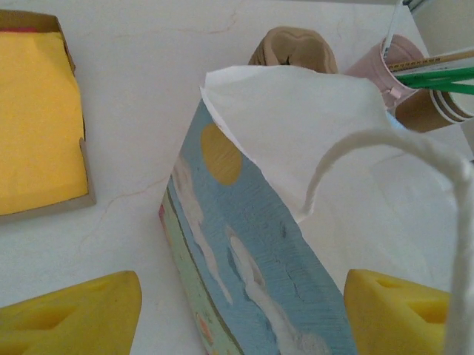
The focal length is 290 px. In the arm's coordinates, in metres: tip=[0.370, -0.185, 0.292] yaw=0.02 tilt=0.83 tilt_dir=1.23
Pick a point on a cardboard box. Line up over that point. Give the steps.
Cardboard box: pixel (43, 24)
Spot straight below the gripper: (156, 275)
Offset right in the image ≈ -0.148 m
Offset up in the image ≈ 0.265 m
Image right, in the arm's axes = (cos(yaw), sin(yaw)) = (cos(0.02), sin(0.02)) = (1.000, 0.020)
Image up, in the arm's axes = (-sin(yaw), cos(yaw)) = (-0.020, 1.000)
Move = offset right · image right + offset up · image up = -0.148 · (1.000, 0.020) + 0.265 · (-0.020, 1.000) = (-0.153, 0.262) m
Goal = tip + move = (0.370, -0.185) + (-0.153, 0.262) = (0.217, 0.077) m
Distance to move = √((-0.153)² + 0.262²) = 0.303 m
Lined up before moving (within 0.02 m)? 0.303 ≥ 0.02, so no
